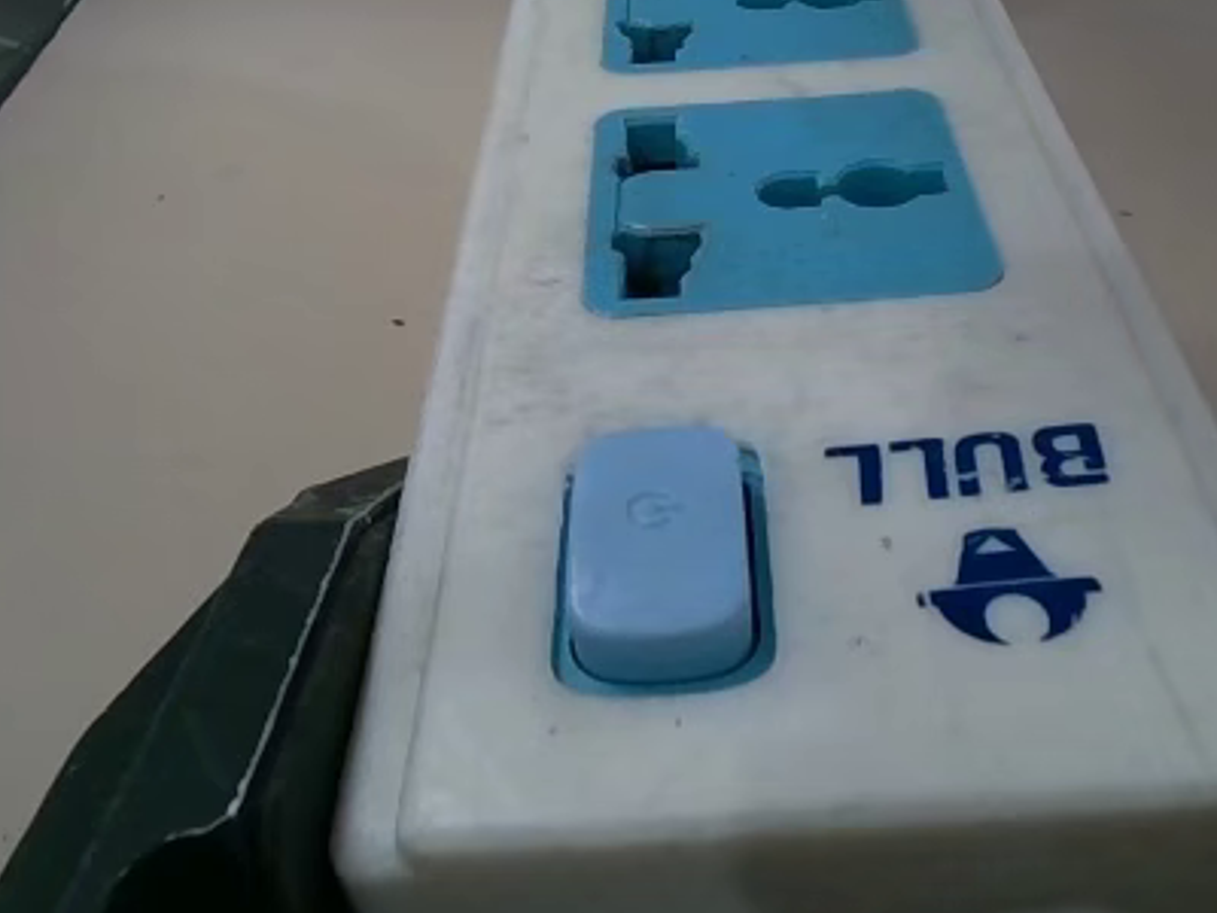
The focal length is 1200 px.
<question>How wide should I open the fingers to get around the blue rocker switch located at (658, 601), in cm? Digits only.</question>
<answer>1.0</answer>
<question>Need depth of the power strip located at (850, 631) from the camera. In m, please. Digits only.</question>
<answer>0.066</answer>
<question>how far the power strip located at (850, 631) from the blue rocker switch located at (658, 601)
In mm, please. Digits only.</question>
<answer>11</answer>
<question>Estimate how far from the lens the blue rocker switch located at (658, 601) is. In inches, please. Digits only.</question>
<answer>2.5</answer>
